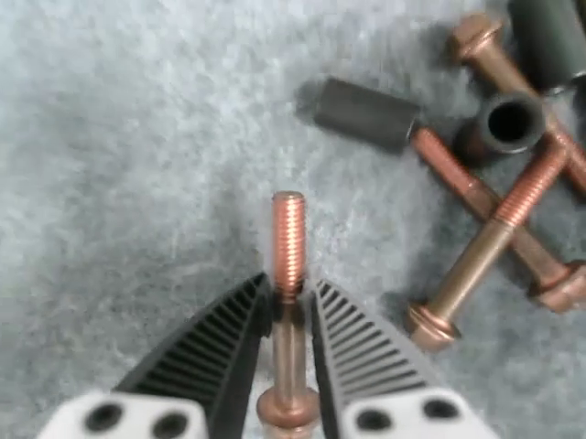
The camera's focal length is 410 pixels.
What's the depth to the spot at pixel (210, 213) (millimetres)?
161

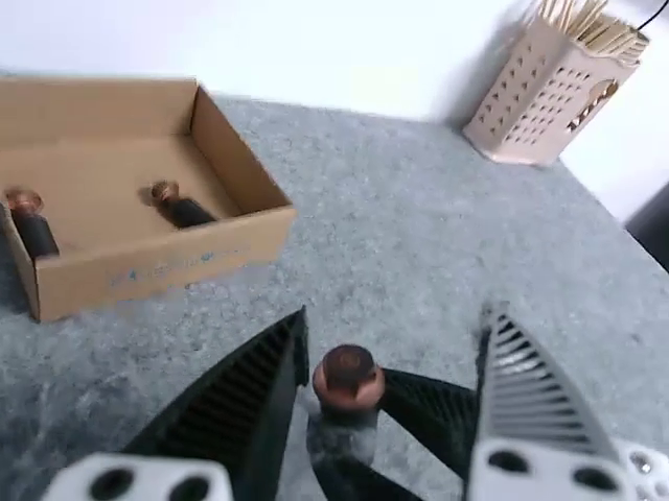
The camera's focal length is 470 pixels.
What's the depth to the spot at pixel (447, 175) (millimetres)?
528

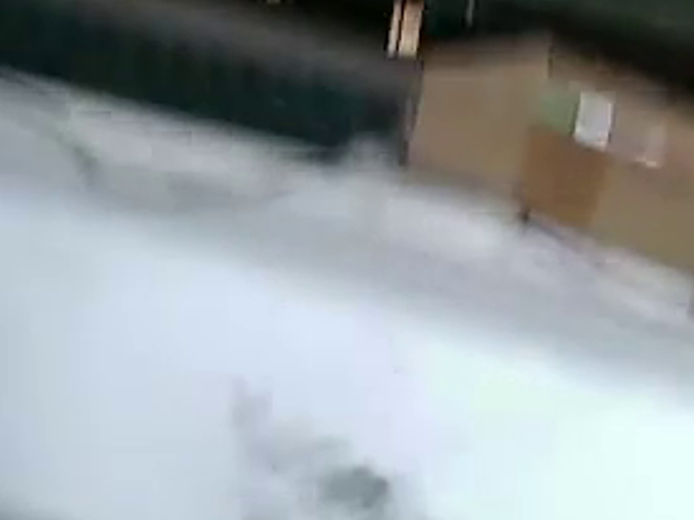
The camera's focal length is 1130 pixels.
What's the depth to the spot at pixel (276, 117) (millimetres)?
573

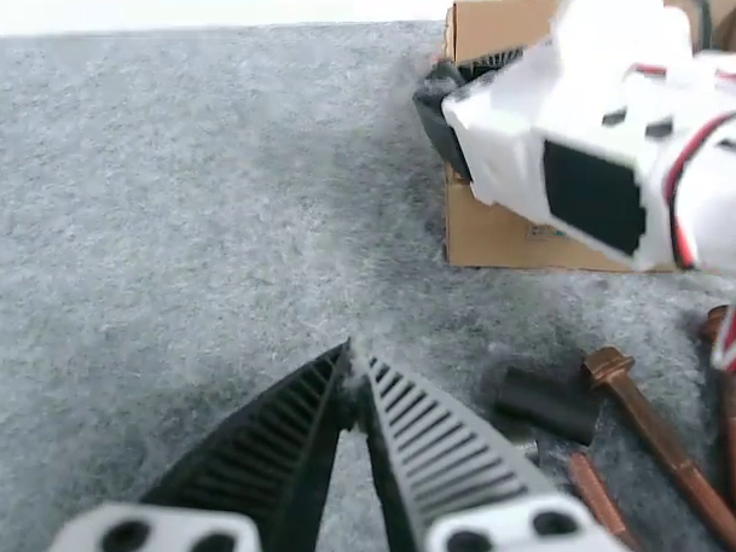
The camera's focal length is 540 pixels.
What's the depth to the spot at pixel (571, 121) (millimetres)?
143

